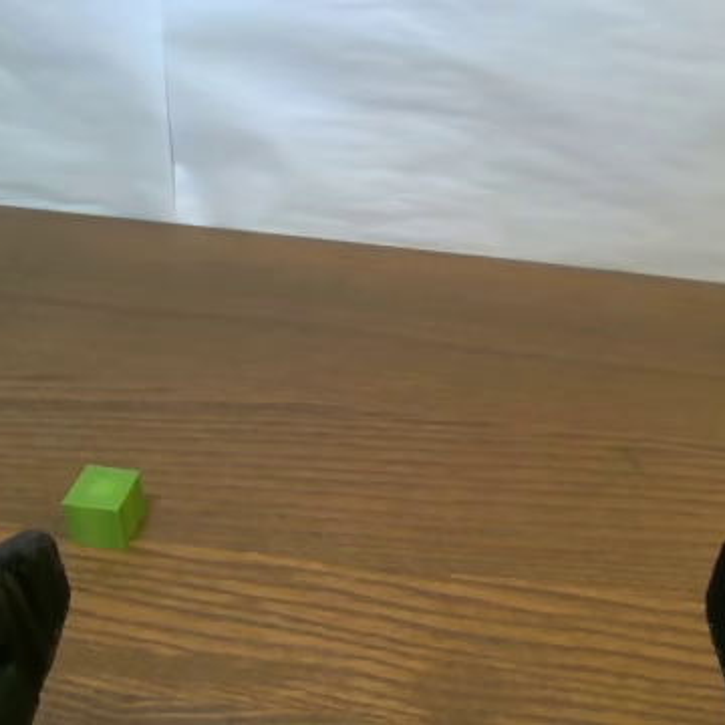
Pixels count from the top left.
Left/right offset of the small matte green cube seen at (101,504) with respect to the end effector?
It comes to 13.7 centimeters left.

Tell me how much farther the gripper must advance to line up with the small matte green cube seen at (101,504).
I'd say 13.5 centimeters.

